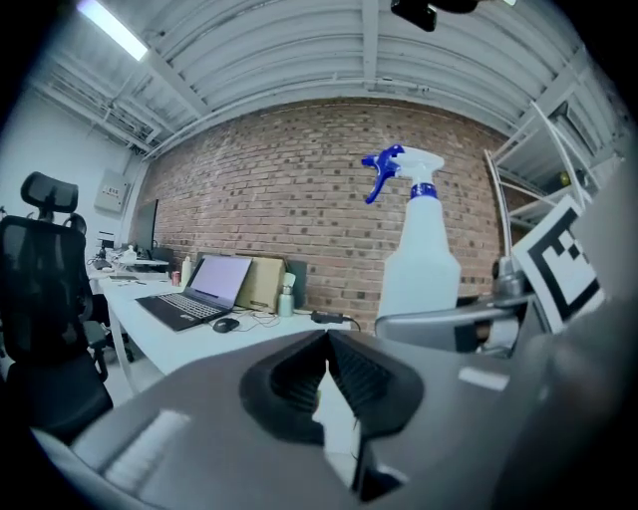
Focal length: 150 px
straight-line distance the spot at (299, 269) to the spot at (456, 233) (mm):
958
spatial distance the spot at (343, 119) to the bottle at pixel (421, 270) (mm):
1357
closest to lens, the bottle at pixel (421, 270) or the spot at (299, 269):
bottle at pixel (421, 270)
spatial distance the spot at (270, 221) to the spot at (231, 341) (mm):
744
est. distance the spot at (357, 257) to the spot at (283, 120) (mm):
1316
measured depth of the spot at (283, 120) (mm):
1029
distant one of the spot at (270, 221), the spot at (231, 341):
spot at (270, 221)
